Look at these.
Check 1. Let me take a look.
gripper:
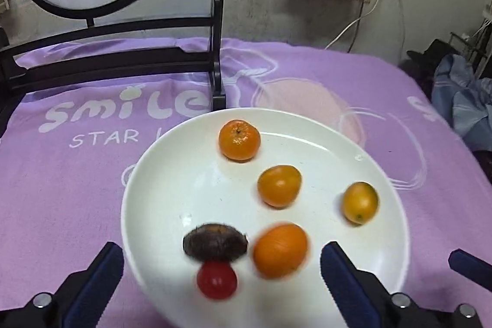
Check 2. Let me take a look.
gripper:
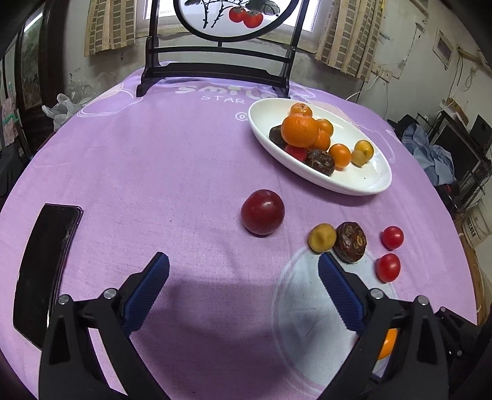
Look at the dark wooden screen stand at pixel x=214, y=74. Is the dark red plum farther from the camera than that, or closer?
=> Closer
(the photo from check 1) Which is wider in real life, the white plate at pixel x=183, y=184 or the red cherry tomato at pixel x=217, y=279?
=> The white plate
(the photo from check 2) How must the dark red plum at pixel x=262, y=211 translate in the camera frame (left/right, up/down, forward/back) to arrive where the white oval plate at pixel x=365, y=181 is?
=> Right 6.8 inches, up 1.6 inches, forward 3.7 inches
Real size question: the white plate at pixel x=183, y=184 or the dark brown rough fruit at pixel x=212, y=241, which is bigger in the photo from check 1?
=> The white plate
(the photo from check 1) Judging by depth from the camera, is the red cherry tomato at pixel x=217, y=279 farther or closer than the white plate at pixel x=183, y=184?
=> Closer
